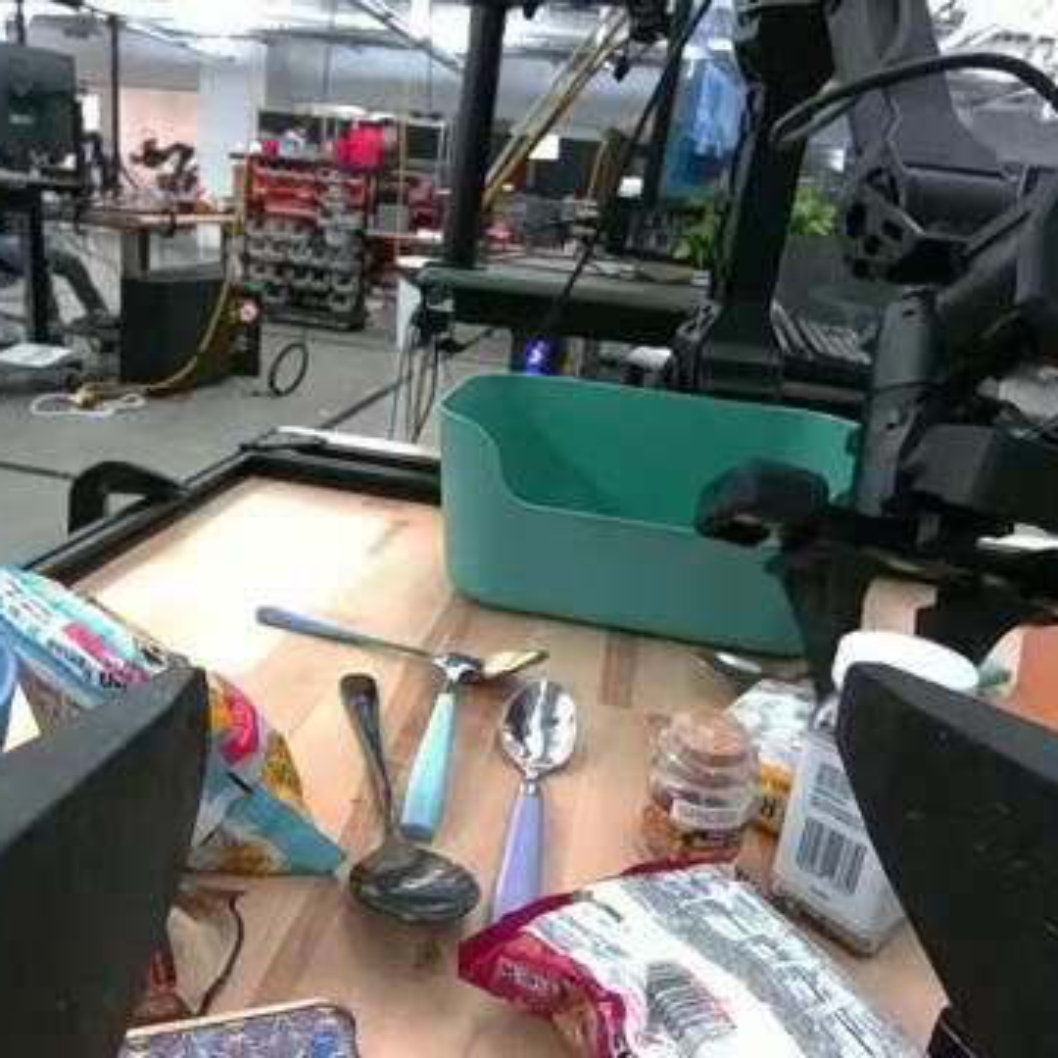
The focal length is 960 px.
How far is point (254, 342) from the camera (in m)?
4.75
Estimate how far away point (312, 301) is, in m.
4.86
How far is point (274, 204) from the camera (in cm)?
471.8
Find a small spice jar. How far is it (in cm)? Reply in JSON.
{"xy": [703, 774], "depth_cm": 35.9}
